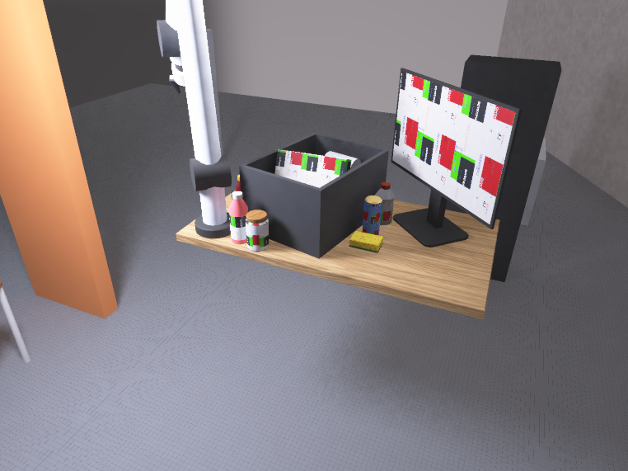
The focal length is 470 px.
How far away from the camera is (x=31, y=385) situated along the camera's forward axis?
6.855 ft

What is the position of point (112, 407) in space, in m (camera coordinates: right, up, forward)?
(-0.858, -0.730, 1.997)

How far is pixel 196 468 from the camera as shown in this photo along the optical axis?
1.76 metres

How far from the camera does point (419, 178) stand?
60.73 inches

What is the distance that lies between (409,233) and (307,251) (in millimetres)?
351

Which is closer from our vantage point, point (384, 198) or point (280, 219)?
point (280, 219)

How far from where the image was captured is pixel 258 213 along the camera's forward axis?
138.3cm

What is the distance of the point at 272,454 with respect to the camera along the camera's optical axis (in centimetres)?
182.1

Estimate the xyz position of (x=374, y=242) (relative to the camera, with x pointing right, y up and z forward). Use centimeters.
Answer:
(18.2, -2.2, 141.0)

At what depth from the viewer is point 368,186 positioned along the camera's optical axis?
59.38 inches

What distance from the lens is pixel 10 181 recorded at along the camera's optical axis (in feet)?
7.38

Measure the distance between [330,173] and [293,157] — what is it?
0.14 meters

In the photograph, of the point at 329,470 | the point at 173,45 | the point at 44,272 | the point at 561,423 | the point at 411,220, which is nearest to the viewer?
the point at 173,45

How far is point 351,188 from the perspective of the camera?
1.41 meters

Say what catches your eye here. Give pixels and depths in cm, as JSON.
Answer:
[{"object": "bottle", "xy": [238, 219], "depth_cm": 139.7}, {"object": "sponge", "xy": [366, 242], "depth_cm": 141.3}, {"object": "monitor", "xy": [451, 153], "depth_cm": 137.0}]

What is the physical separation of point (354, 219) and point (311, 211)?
0.744ft

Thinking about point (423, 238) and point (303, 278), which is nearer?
point (423, 238)

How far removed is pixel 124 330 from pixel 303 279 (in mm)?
1028
